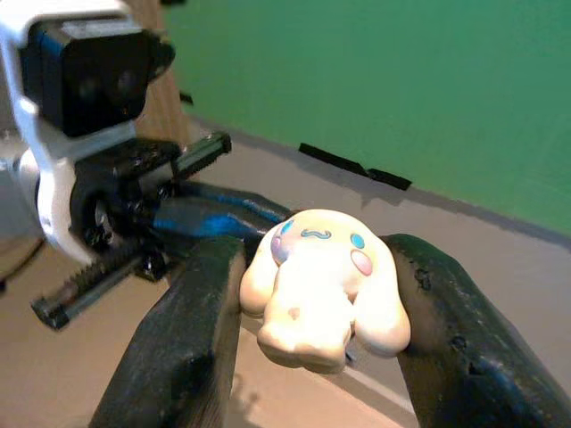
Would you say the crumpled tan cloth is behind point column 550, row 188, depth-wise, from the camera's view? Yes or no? Crumpled tan cloth not visible.
